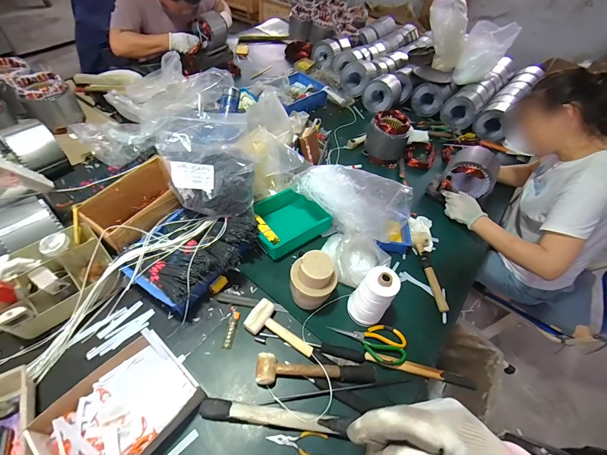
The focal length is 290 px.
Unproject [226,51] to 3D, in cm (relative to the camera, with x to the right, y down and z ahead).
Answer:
(-44.8, -103.0, 172.1)

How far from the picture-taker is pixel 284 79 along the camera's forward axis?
4.786 feet

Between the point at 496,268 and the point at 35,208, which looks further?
the point at 496,268

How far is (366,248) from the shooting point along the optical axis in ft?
2.842

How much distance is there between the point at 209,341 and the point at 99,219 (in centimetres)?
41.9

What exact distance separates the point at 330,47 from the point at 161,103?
1.076 m

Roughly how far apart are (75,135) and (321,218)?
2.744 feet

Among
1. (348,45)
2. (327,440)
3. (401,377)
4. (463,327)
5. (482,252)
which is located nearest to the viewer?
(327,440)

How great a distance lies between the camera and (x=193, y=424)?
0.591m

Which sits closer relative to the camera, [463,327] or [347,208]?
[347,208]

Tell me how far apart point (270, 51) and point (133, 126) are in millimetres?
1096

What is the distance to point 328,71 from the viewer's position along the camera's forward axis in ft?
5.693

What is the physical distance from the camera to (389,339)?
73.8cm

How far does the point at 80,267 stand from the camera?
2.319ft

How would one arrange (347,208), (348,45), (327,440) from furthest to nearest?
(348,45) > (347,208) > (327,440)

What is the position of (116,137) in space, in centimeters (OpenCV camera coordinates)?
(-66.6, -32.0, 105.0)

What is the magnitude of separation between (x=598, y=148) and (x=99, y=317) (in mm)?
1464

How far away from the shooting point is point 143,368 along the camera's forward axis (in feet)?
2.005

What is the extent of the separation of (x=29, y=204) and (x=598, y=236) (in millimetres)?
1586

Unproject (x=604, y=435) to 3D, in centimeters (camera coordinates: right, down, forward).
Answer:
(146.3, 101.0, 142.9)

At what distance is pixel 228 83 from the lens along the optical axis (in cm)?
120.0

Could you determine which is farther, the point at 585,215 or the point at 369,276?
the point at 585,215

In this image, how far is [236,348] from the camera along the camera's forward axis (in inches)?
27.23
